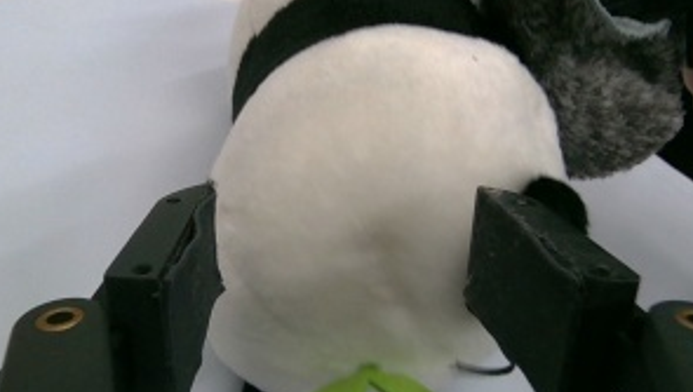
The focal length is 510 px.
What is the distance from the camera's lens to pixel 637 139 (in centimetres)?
23.3

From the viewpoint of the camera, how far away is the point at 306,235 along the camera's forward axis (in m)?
0.143

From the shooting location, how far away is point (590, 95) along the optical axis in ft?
0.722

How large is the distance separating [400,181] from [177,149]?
16.2 centimetres

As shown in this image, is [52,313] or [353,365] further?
[353,365]

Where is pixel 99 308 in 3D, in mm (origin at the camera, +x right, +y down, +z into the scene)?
(-34, 16, 68)

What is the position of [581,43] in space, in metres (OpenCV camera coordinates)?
(0.092, -0.060, 0.209)

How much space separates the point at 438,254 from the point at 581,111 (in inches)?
4.79

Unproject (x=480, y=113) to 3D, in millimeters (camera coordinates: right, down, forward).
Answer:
(36, -22, 143)

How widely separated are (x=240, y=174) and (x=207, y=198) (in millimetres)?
49

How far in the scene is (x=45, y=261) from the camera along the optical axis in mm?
193

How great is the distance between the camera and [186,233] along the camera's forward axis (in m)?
0.086

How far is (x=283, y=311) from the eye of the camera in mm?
149

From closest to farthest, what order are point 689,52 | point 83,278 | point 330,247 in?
point 330,247 → point 83,278 → point 689,52

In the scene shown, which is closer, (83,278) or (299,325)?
(299,325)

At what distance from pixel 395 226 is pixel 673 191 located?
0.430 metres

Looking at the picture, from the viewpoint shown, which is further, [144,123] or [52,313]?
[144,123]

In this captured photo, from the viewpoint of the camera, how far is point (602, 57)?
0.701 ft

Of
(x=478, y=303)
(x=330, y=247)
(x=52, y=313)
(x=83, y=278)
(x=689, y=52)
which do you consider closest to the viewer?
(x=52, y=313)

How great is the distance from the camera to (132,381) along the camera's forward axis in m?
0.072

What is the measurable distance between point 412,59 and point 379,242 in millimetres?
52

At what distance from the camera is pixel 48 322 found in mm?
65

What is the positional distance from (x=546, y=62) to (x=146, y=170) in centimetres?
18.6
